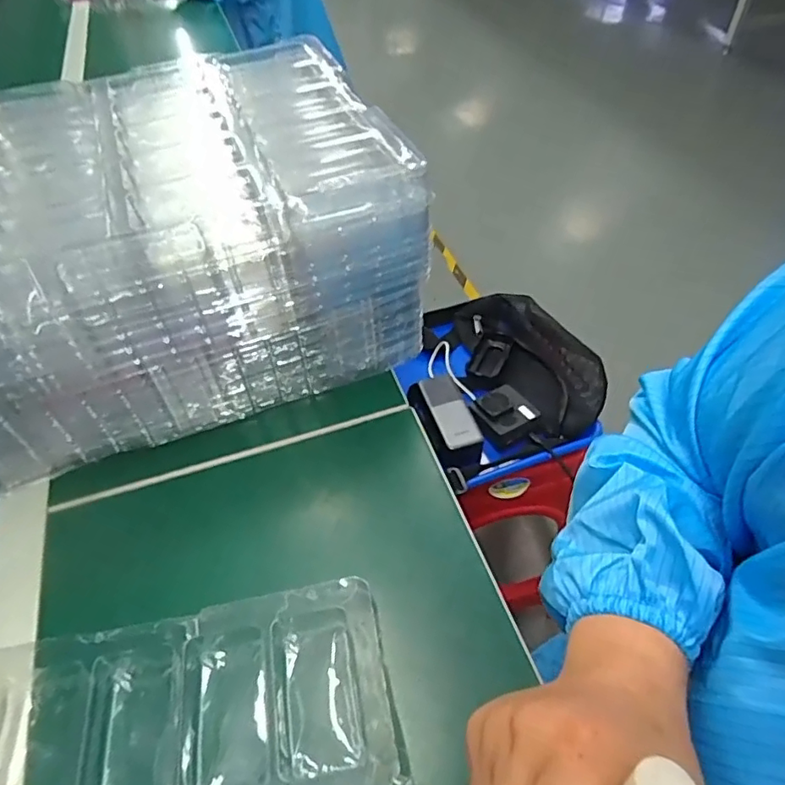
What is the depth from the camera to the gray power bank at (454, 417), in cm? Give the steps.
Opposite edges: (432, 377), (467, 447)
Real size across the line of sight ≈ 10.8 cm
Size in pixels = √((467 - 432)² + (447 - 377)²) = 78 px
Focal length ≈ 550 px
Depth = focal length · real size / size in pixels = 550 · 10.8 / 78 = 76.2 cm
